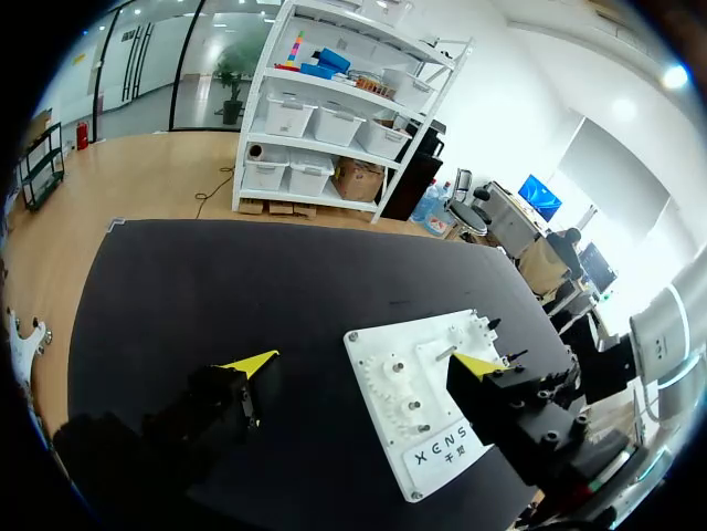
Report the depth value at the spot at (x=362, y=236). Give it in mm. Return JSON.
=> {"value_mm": 474}
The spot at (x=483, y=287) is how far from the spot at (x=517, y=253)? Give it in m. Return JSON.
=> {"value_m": 2.340}
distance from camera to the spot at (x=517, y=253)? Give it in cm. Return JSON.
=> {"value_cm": 233.3}
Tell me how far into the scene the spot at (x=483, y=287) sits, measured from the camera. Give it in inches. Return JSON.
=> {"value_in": 22.0}
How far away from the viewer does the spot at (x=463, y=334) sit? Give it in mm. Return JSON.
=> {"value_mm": 392}
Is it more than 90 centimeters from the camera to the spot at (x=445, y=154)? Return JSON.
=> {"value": true}
